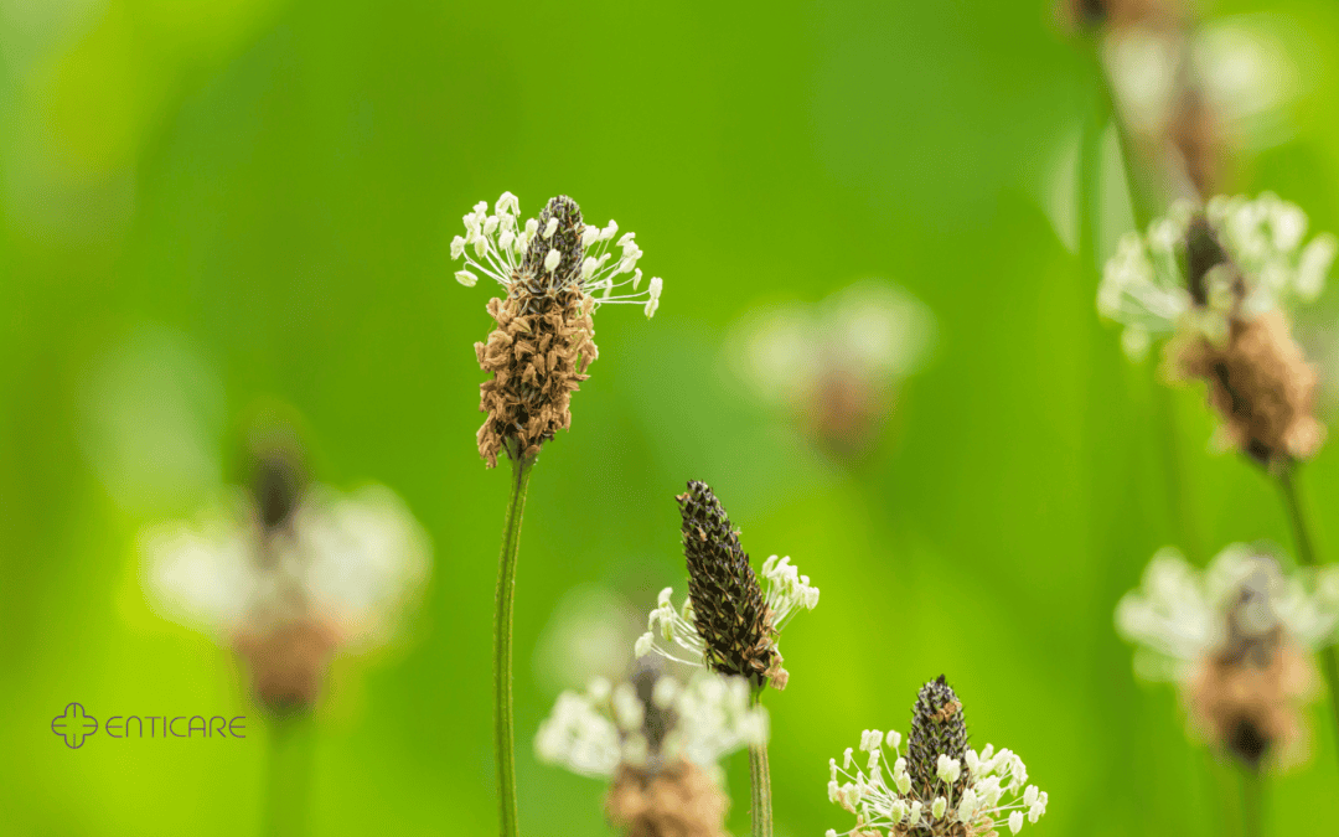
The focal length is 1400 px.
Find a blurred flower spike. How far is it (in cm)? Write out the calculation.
Position in the image: (290, 574)
Edge pixels: (146, 585), (428, 567)
Size in pixels = √((428 - 146)² + (585 - 567)²) = 283 px
Physical size ≈ 2.3 cm
Depth = focal length · physical size / size in pixels = 1400 · 2.3 / 283 = 11.4 cm
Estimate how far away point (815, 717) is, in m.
0.15
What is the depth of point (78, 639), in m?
0.15
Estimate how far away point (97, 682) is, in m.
0.15
